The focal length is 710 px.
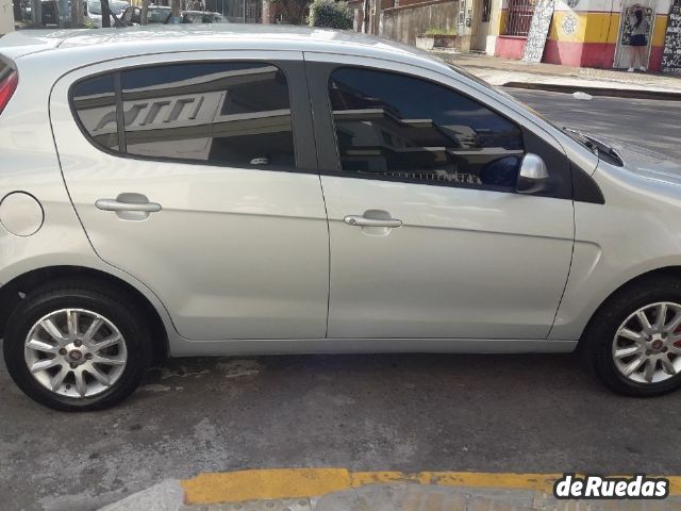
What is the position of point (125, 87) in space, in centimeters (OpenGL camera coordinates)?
(-96, 75, -315)

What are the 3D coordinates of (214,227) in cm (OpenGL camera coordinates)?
(-56, 13, -315)

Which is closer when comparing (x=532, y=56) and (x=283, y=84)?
(x=283, y=84)

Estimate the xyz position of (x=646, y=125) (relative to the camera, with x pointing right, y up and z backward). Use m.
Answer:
(5.26, 2.24, -12.14)

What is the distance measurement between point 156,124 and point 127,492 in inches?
62.2

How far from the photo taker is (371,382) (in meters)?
3.74

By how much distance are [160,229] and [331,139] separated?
87cm

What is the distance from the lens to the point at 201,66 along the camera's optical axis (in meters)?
3.21

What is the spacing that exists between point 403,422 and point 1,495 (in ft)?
5.79

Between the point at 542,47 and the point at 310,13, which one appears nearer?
the point at 542,47

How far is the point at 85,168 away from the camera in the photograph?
309 centimetres

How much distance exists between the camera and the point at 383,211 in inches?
126

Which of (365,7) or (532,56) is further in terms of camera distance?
(365,7)

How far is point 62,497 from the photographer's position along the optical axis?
2.83 m

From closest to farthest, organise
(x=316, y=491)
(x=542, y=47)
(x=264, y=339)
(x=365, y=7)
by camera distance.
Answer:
(x=316, y=491)
(x=264, y=339)
(x=542, y=47)
(x=365, y=7)

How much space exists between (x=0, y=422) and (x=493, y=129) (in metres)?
2.70

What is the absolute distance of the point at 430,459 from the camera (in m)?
3.12

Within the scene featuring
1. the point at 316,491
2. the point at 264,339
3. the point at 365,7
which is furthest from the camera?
the point at 365,7

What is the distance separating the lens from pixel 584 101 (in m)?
15.2

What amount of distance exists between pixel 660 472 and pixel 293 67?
7.97ft

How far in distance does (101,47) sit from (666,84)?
60.1ft

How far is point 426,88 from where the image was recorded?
3314mm

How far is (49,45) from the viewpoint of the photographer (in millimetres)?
3330
